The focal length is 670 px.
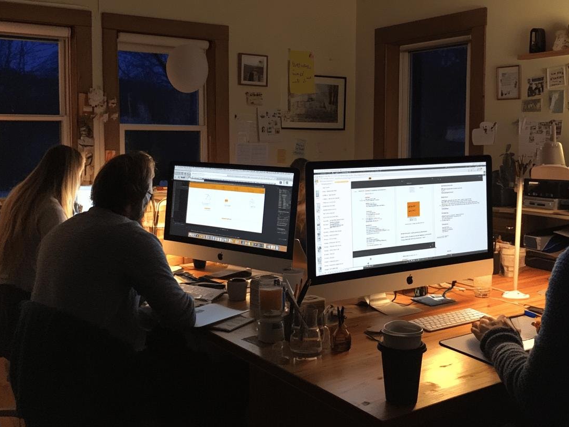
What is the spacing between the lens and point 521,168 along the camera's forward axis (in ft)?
8.64

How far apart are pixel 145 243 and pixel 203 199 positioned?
2.43 ft

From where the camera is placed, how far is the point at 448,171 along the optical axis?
218cm

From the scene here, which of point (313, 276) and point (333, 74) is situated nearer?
point (313, 276)

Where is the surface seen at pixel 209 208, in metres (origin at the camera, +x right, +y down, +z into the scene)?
(-0.30, -0.02, 2.75)

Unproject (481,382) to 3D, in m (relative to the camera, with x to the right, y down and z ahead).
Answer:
(0.47, 0.40, 1.57)

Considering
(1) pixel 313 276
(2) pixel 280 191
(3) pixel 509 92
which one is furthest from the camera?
(3) pixel 509 92

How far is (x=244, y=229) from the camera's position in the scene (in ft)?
8.67

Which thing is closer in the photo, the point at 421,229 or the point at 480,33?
the point at 421,229

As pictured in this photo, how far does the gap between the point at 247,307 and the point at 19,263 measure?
1000 mm

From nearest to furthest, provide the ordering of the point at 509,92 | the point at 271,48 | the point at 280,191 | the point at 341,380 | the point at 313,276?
the point at 341,380 < the point at 313,276 < the point at 280,191 < the point at 509,92 < the point at 271,48

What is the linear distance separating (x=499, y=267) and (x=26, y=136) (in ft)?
9.54

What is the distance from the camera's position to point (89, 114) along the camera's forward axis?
13.6 feet

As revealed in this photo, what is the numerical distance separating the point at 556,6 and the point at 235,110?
2.16m

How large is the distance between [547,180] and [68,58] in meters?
2.89

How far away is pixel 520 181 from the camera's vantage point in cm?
255

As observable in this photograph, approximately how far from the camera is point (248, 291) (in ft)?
8.44

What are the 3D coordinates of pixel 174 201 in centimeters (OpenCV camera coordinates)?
(-46, -5, 285)

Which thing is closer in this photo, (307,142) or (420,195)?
(420,195)

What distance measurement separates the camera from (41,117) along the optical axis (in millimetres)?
4118

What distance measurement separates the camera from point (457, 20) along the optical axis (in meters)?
4.31

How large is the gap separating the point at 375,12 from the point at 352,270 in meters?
3.47

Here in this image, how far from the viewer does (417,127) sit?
513cm
